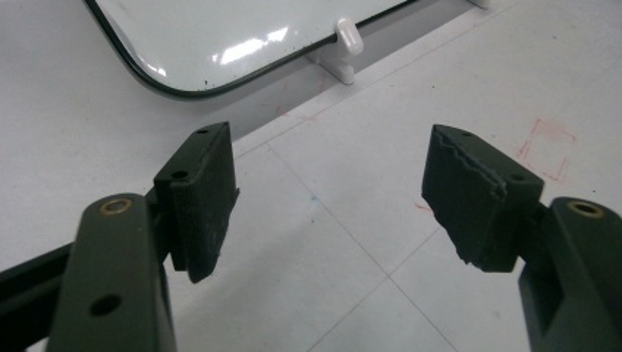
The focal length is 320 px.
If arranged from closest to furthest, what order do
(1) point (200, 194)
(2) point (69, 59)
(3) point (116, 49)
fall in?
(1) point (200, 194)
(3) point (116, 49)
(2) point (69, 59)

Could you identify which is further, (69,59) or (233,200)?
(69,59)

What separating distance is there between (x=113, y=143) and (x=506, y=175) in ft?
0.58

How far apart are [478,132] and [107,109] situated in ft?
0.71

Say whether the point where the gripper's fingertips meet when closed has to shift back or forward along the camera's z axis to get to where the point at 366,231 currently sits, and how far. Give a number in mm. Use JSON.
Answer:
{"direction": "forward", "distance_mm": 43}

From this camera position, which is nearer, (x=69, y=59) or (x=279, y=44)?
(x=279, y=44)

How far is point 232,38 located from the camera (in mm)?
154

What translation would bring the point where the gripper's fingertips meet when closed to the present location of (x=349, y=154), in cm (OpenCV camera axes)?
(1.6, -0.7, 6.7)

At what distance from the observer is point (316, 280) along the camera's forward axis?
0.14 metres

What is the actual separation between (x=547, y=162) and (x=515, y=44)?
0.12 m

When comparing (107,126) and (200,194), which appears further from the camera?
(107,126)

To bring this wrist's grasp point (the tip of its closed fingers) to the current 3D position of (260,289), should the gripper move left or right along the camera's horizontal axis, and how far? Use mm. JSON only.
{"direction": "left", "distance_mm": 26}

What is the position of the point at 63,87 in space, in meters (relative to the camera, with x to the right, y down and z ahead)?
(-0.145, -0.052, 0.185)

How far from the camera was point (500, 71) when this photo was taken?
23.0 cm

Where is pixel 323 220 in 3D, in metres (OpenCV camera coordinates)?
(0.006, 0.021, 0.151)

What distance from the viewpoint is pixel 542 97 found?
217mm

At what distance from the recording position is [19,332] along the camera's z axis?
6.0cm

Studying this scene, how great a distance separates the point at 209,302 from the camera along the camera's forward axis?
12.7cm

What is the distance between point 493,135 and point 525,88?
0.199 feet

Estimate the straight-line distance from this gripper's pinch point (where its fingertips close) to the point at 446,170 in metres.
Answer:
0.04

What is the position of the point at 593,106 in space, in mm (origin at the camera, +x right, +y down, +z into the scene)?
(194, -48, 217)

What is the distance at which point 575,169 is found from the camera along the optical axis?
7.25 inches

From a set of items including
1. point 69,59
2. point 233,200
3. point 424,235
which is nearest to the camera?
point 233,200

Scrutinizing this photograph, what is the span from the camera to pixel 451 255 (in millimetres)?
148

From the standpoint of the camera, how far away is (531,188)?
74 millimetres

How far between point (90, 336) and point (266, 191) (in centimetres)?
11.4

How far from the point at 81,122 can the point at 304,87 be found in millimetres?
127
